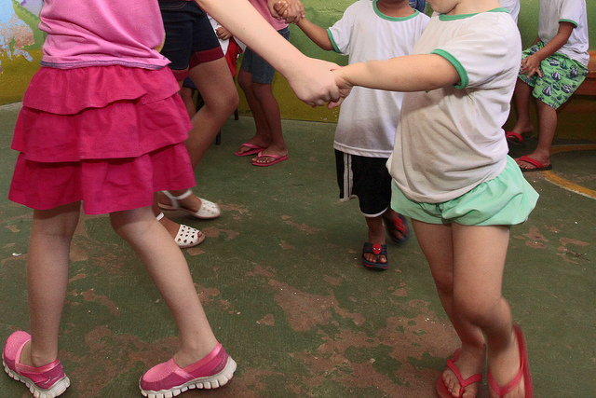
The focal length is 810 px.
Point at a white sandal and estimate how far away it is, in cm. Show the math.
Position in the image: (199, 213)
Endpoints: (158, 203), (221, 212)
Size in pixels = sqrt((221 - 158)^2 + (212 - 203)^2) = 64 px
Actual size ≈ 18.8 cm
Depth = focal length * actual size / size in pixels = 810 * 18.8 / 64 = 237.9 cm
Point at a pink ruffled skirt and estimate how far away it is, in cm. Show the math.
Position in the image: (100, 138)
Endpoints: (12, 147), (191, 125)
Size in pixels = sqrt((191 - 12)^2 + (147 - 125)^2) = 180 px
Actual size ≈ 33.6 cm
Depth = focal length * actual size / size in pixels = 810 * 33.6 / 180 = 151.2 cm
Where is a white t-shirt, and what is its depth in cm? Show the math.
Position in the image: (458, 111)
Endpoints: (426, 202), (492, 10)
Size in pixels = sqrt((492 - 426)^2 + (202 - 10)^2) = 203 px
Actual size ≈ 39.2 cm
Depth = focal length * actual size / size in pixels = 810 * 39.2 / 203 = 156.4 cm
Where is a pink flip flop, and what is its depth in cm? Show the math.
Position in the image: (270, 163)
Endpoints: (252, 161), (287, 157)
Size in pixels = sqrt((287 - 252)^2 + (161 - 157)^2) = 35 px
Actual size ≈ 12.9 cm
Depth = focal length * actual size / size in pixels = 810 * 12.9 / 35 = 298.5 cm
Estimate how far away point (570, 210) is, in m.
2.590
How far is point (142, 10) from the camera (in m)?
1.511
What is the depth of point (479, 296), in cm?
155.3
